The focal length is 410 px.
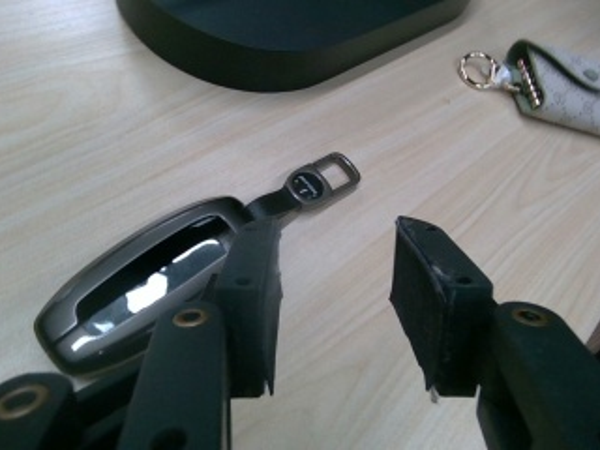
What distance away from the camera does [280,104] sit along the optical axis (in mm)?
224

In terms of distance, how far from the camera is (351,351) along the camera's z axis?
17.1 centimetres

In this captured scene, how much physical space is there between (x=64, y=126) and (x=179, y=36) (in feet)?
0.225

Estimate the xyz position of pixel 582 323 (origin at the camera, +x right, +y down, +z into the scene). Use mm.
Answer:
(147, 51, 211)

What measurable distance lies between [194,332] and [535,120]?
0.296 meters

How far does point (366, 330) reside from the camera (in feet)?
0.581

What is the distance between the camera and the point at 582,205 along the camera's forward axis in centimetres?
25.6

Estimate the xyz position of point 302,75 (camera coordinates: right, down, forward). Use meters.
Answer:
(0.002, -0.082, 0.224)

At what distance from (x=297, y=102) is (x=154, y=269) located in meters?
0.126

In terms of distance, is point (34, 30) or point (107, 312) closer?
point (107, 312)

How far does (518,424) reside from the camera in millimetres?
66

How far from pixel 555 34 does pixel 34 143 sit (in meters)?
0.402

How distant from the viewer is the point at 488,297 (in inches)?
2.92

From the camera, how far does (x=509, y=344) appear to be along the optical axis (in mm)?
65

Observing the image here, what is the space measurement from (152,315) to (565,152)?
0.280m

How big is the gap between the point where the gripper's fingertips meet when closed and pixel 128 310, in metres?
0.079

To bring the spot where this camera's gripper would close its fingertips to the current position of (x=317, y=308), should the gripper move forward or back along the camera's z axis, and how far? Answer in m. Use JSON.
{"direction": "forward", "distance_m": 0.062}

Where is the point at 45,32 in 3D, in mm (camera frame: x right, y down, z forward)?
(-127, -96, 201)

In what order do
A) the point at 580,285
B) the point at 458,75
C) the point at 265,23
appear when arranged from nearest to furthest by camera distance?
the point at 580,285 < the point at 265,23 < the point at 458,75

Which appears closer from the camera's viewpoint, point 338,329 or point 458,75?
point 338,329

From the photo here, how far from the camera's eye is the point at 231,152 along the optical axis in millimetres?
200

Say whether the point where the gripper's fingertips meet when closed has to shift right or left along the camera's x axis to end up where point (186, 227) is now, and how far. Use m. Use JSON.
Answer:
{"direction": "left", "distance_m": 0.054}

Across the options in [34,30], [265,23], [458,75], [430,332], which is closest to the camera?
[430,332]

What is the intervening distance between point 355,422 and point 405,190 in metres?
0.120

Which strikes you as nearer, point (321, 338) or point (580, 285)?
point (321, 338)

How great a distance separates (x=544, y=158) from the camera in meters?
0.267

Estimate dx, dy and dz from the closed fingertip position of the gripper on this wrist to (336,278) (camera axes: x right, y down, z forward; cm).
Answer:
(0.7, 1.7, 7.1)
